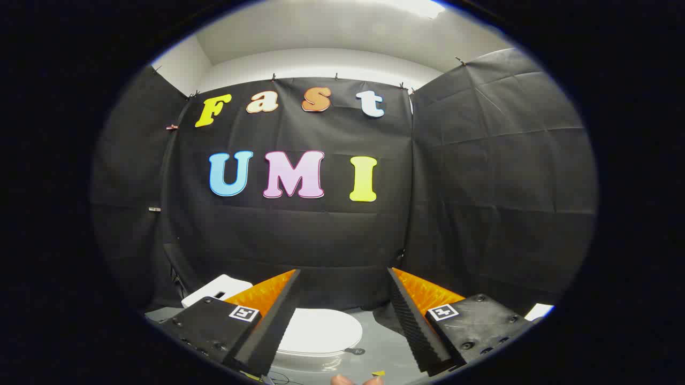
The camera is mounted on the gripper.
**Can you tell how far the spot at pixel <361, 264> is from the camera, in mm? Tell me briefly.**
From where the picture was taken, the spot at pixel <361, 264> is about 1050 mm away.

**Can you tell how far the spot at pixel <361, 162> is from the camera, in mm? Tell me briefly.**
From where the picture was taken, the spot at pixel <361, 162> is about 1063 mm away.

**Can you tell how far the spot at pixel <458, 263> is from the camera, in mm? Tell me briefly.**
From where the picture was taken, the spot at pixel <458, 263> is about 721 mm away.

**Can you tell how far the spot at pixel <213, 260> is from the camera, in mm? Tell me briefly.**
From where the picture was taken, the spot at pixel <213, 260> is about 861 mm away.

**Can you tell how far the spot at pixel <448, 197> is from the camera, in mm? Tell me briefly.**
From where the picture was taken, the spot at pixel <448, 197> is about 857 mm away.

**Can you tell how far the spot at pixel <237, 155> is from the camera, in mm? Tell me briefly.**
From where the picture was taken, the spot at pixel <237, 155> is about 925 mm away.

